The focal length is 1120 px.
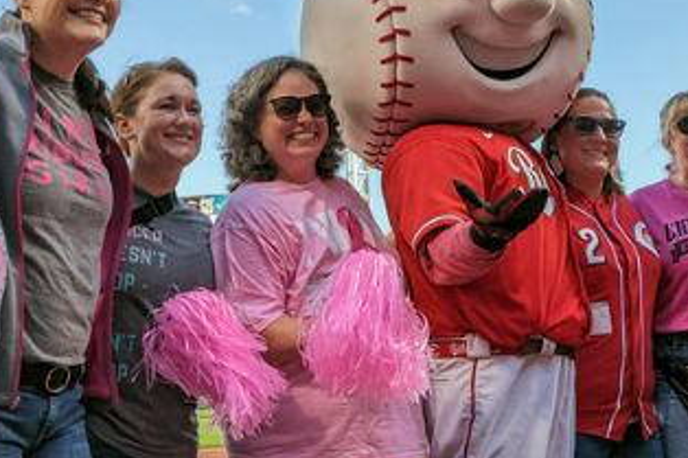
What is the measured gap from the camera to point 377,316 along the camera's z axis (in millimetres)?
2673

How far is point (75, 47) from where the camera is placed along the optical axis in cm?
267

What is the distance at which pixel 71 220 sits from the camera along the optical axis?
8.43 feet

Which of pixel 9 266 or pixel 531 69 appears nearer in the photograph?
pixel 9 266

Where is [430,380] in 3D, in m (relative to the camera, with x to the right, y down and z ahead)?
(0.23, 0.39, 2.91)

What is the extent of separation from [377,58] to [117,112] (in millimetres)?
774

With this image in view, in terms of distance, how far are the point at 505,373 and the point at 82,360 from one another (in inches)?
40.6

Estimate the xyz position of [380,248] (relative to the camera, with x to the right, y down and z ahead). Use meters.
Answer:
(0.10, 0.05, 3.11)

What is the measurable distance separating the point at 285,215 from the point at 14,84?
2.52ft

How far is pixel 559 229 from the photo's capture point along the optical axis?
3.11 m

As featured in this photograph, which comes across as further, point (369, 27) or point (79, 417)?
point (369, 27)

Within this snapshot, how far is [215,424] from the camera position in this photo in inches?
112

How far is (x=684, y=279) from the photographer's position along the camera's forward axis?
361 cm

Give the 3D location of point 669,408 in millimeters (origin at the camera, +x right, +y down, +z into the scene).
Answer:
(1049, 580, 3548)

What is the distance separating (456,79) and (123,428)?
1289 mm

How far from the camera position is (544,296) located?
9.56ft

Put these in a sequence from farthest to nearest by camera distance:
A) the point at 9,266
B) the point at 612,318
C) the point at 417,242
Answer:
1. the point at 612,318
2. the point at 417,242
3. the point at 9,266

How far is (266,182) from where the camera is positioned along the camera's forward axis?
10.1 ft

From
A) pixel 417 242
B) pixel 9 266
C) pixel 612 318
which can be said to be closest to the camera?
pixel 9 266

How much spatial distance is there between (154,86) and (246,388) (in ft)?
3.14

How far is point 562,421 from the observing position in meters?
2.93

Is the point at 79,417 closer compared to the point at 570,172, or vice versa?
the point at 79,417

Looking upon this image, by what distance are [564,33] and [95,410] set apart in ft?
5.58
